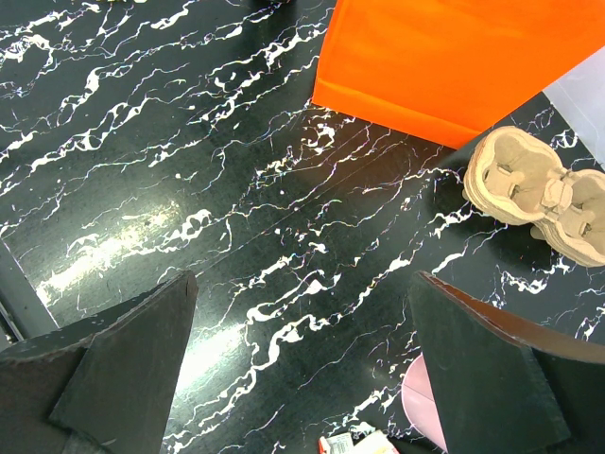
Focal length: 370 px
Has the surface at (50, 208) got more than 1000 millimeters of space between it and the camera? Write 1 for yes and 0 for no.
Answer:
0
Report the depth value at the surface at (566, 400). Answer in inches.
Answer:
2.4 inches
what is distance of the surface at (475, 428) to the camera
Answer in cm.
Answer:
9.2 centimeters
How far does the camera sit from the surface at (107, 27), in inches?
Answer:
18.3 inches
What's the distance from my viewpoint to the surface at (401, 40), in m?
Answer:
0.333 meters
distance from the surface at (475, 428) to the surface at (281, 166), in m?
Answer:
0.401 meters
